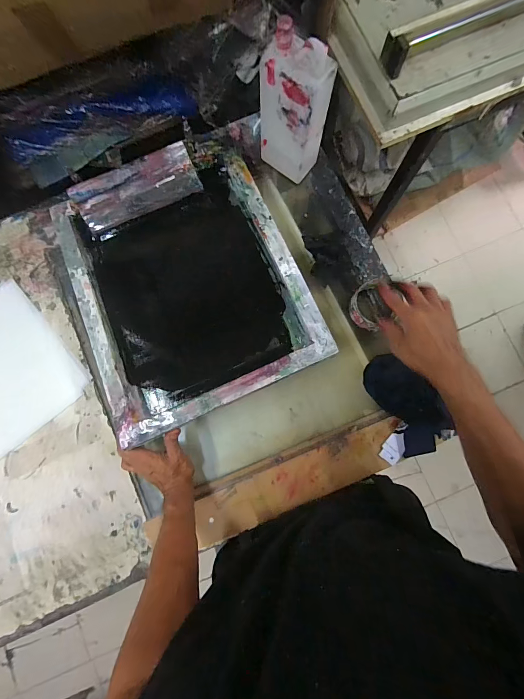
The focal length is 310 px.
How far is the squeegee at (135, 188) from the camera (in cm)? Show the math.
Opposite edges: (78, 213), (192, 163)
Real span ≈ 22.5 cm
Span in the image = √((192 − 78)² + (213 − 163)²) = 124 px
Distance = focal length × real span ÷ span in the image = 310 × 22.5 ÷ 124 = 56.2 cm
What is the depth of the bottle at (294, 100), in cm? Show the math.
Opposite edges: (315, 38), (283, 176)
Real span ≈ 22.5 cm
Span in the image = √((315 − 283)² + (176 − 38)²) = 142 px
Distance = focal length × real span ÷ span in the image = 310 × 22.5 ÷ 142 = 49.1 cm
